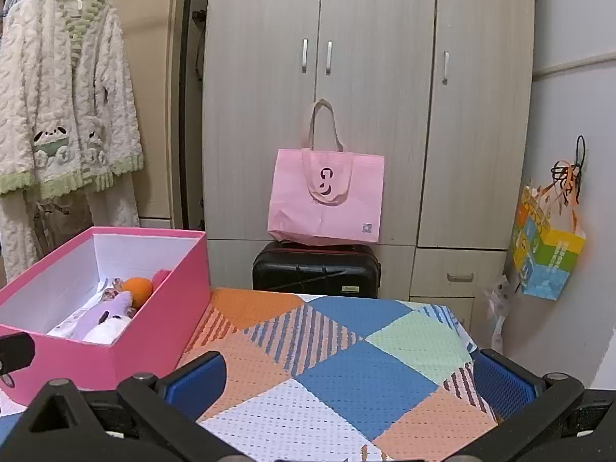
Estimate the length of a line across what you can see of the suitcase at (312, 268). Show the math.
Real size ≈ 35.1 cm
Opposite edges: (253, 265), (380, 272)
Size in the image = √((380 − 253)² + (272 − 265)²) = 127 px
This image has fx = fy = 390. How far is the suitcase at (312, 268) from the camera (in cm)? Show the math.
Depth = focal length × real size / size in the image = 390 × 35.1 / 127 = 107.8 cm
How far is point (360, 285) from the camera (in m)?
1.051
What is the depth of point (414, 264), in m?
1.289
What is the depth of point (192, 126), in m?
1.267
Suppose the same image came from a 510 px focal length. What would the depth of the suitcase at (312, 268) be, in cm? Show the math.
Depth = focal length × real size / size in the image = 510 × 35.1 / 127 = 141.0 cm
